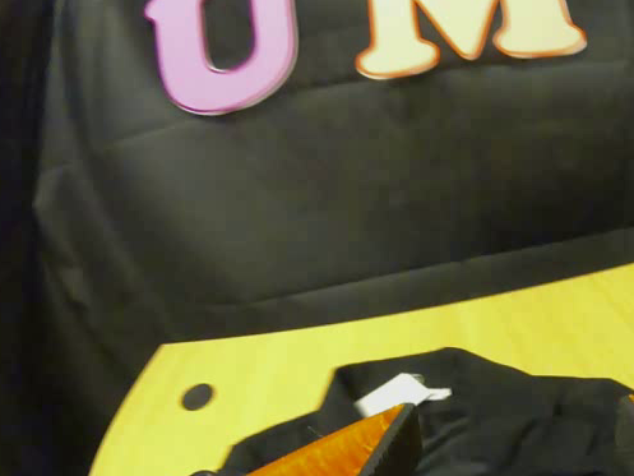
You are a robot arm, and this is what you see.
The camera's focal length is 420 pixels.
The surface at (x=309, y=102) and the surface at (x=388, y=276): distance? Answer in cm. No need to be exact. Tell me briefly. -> About 34 cm, straight-line.
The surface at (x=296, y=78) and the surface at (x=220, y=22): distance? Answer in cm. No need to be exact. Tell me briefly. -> About 19 cm, straight-line.
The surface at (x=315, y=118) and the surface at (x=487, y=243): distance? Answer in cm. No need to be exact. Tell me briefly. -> About 35 cm, straight-line.
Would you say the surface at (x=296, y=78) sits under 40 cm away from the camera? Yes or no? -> No.
